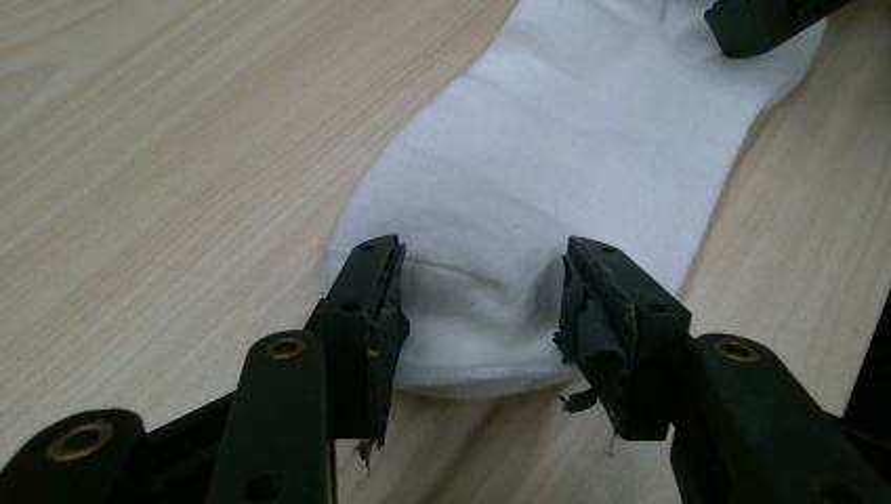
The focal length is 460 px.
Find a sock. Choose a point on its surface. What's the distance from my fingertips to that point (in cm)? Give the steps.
Where the fingertips would meet: at (484, 282), depth: about 11.4 cm
Sock: at (576, 141), depth: about 12.6 cm
Forward = object depth - fingertip depth = 12.6 - 11.4 = 1.2 cm
Right of the fingertips: about 2.7 cm
Down from the fingertips: about -3.8 cm
Total distance = sqrt(forward^2 + right^2 + down^2) = sqrt(1.2^2 + 2.7^2 + (-3.8)^2) = 4.8 cm
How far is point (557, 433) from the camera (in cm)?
10.4
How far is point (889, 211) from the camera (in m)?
0.133
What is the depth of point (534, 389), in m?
0.096
